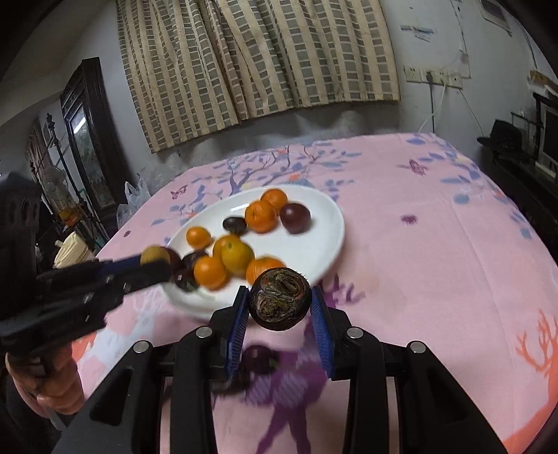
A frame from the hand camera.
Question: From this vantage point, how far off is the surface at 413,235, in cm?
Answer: About 23.3cm.

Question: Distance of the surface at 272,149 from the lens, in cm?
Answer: 61.9cm, roughly.

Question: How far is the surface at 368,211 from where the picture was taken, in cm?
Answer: That's 29.8cm.

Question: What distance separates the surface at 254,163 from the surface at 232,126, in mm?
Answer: The distance is about 635mm.

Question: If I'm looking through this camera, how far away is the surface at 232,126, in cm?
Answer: It's about 103.6cm away.

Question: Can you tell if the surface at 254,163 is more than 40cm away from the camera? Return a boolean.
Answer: True

